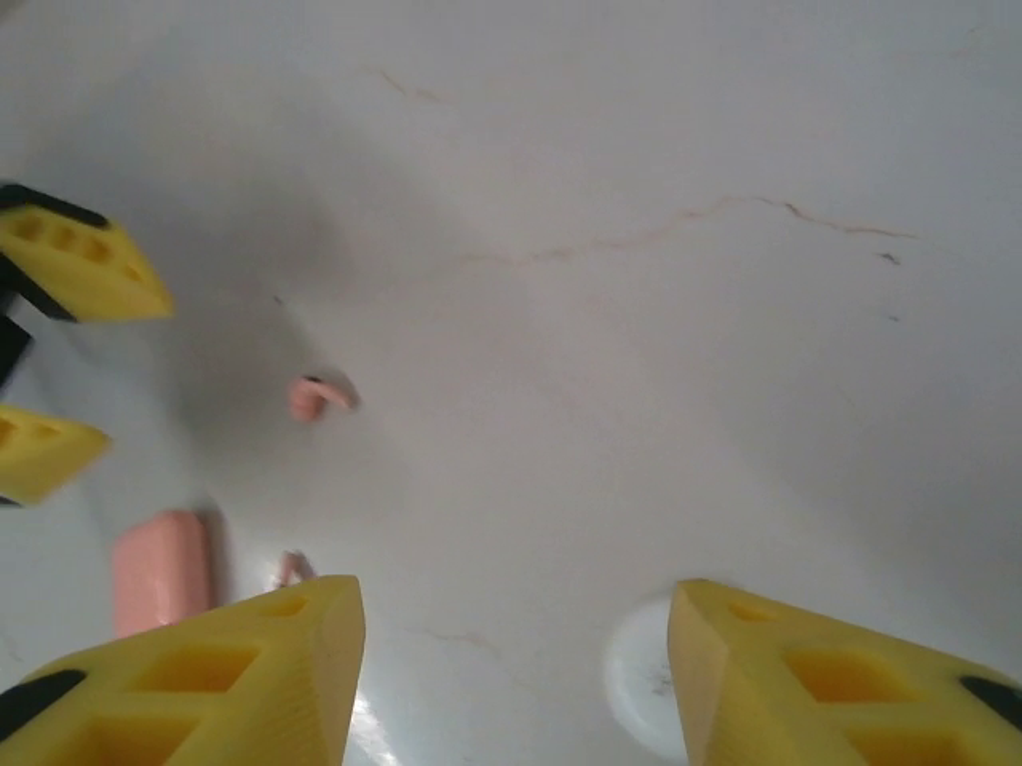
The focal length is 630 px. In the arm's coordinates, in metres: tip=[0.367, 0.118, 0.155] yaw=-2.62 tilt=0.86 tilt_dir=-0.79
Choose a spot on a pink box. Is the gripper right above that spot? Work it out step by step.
Pink box: at (162, 557)
Going straight down, the gripper lands at: (625, 614)
Offset right in the image ≈ -0.199 m
Offset up in the image ≈ 0.022 m
Image right, in the arm's axes = (cos(yaw), sin(yaw)) = (cos(-2.62), sin(-2.62)) = (-0.867, -0.498)
Image up, in the arm's axes = (-sin(yaw), cos(yaw)) = (0.498, -0.867)
Move = offset right × image right + offset up × image up = -0.199 × (-0.867, -0.498) + 0.022 × (0.498, -0.867) = (0.183, 0.080) m
Target = tip + move = (0.367, 0.118) + (0.183, 0.080) = (0.550, 0.198) m
Distance to move = √(0.183² + 0.080²) = 0.200 m
Lined up (within 0.02 m)? 0.200 ≥ 0.02, so no
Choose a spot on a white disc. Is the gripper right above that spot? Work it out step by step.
White disc: at (636, 669)
Going straight down, the gripper lands at: (625, 614)
Offset right in the image ≈ 0.003 m
Offset up in the image ≈ -0.017 m
Image right, in the arm's axes = (cos(yaw), sin(yaw)) = (cos(-2.62), sin(-2.62)) = (-0.867, -0.498)
Image up, in the arm's axes = (-sin(yaw), cos(yaw)) = (0.498, -0.867)
Move = offset right × image right + offset up × image up = 0.003 × (-0.867, -0.498) + (-0.017) × (0.498, -0.867) = (-0.011, 0.013) m
Target = tip + move = (0.367, 0.118) + (-0.011, 0.013) = (0.356, 0.131) m
Distance to move = √((-0.011)² + 0.013²) = 0.017 m
Lined up (within 0.02 m)? 0.017 < 0.02, so yes
